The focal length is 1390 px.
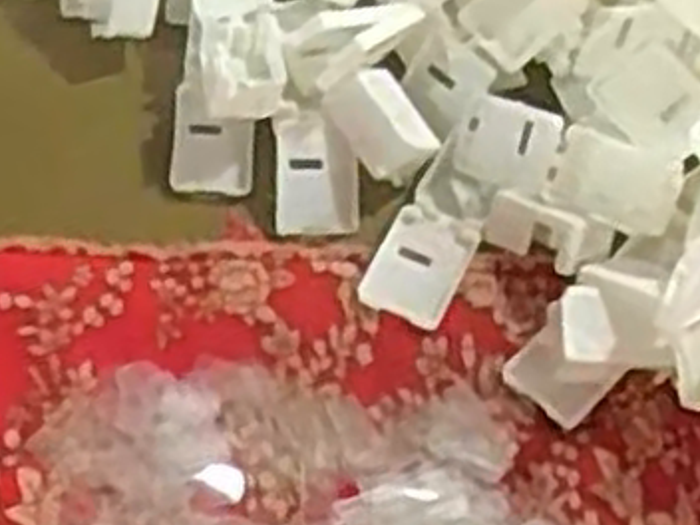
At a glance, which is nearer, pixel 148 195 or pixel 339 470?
pixel 339 470

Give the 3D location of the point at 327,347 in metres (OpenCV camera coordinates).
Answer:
(-0.005, 0.018, 0.304)

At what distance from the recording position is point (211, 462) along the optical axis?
0.285 metres

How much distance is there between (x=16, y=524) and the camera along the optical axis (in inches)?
10.73

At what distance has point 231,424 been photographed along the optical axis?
11.45 inches

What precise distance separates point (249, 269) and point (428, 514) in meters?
0.069

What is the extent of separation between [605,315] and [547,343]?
0.050 feet

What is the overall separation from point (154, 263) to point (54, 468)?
0.054 metres

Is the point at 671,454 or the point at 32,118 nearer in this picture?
the point at 671,454

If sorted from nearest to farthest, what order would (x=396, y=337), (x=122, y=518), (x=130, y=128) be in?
(x=122, y=518), (x=396, y=337), (x=130, y=128)

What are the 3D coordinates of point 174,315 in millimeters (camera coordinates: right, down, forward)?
(-39, 12, 302)

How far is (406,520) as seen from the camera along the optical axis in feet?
0.927

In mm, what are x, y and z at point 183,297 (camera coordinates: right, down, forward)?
(-37, 8, 305)

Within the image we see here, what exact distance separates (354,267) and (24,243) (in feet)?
0.245

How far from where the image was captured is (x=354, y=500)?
285 millimetres

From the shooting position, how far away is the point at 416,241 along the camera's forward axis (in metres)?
0.319

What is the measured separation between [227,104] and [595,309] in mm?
96

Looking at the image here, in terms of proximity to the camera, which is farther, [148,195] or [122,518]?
[148,195]

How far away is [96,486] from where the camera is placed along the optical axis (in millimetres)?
280

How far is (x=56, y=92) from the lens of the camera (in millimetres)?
344

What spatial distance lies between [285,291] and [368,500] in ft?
0.172

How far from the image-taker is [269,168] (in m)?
0.331

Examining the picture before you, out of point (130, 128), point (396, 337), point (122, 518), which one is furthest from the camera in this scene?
point (130, 128)
